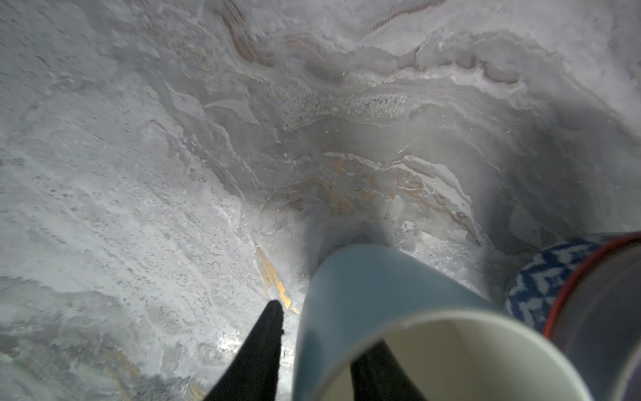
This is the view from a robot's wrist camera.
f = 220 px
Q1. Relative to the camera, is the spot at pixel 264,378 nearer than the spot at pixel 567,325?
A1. Yes.

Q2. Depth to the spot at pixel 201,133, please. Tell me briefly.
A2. Approximately 153 millimetres.

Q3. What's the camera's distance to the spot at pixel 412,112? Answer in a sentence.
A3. It's about 160 millimetres away.

